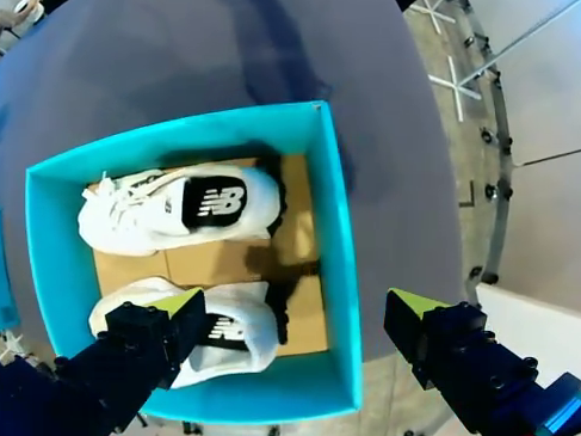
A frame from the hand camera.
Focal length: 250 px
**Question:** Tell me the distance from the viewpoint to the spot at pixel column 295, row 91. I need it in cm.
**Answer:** ~33.4 centimetres

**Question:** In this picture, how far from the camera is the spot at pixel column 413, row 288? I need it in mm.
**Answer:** ~343 millimetres

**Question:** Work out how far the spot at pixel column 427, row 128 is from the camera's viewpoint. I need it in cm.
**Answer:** ~34.2 centimetres

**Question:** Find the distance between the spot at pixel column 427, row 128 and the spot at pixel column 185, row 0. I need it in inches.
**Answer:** ~20.3 inches

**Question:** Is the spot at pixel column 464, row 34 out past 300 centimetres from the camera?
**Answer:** nope

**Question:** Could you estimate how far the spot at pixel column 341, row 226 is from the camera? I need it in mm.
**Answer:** ~194 millimetres

